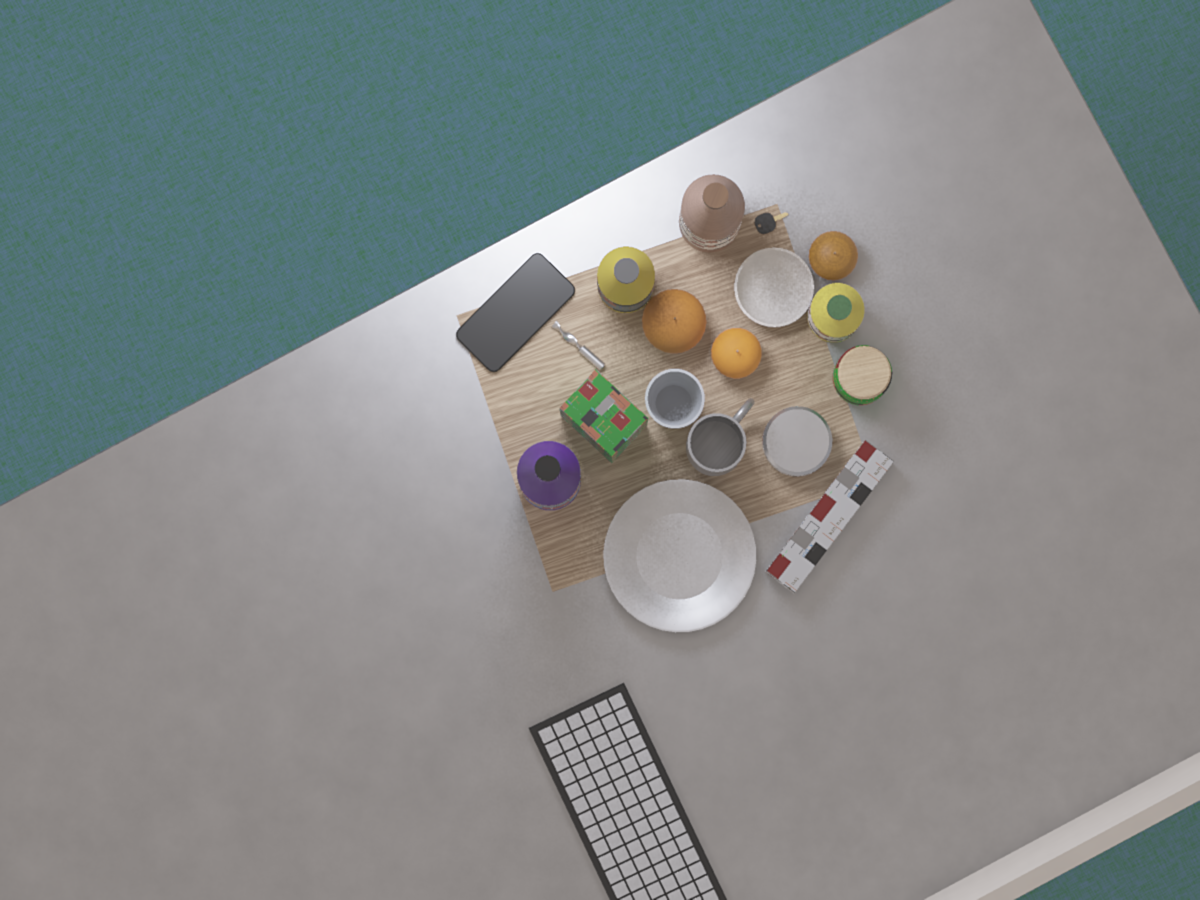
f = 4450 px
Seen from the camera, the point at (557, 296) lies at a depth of 18.0 feet.
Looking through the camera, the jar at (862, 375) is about 17.7 feet away.
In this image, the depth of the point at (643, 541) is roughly 17.9 feet.
